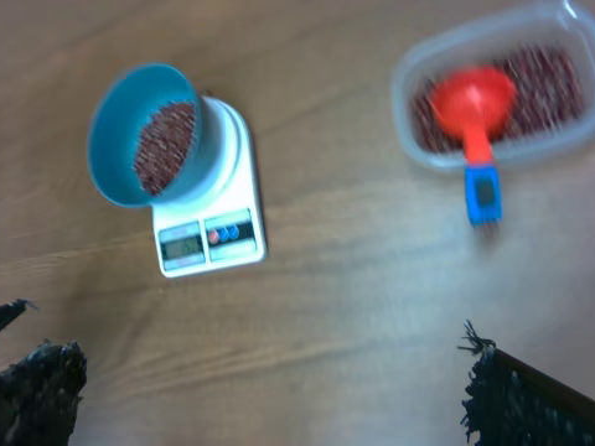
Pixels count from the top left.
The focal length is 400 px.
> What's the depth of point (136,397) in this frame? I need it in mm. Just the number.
526
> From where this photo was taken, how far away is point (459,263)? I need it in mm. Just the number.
393
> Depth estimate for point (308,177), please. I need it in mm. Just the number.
469
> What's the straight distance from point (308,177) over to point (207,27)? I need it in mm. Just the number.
282
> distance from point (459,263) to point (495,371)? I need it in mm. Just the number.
323
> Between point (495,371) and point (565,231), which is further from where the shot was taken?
point (565,231)
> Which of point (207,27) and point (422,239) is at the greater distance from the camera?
point (207,27)
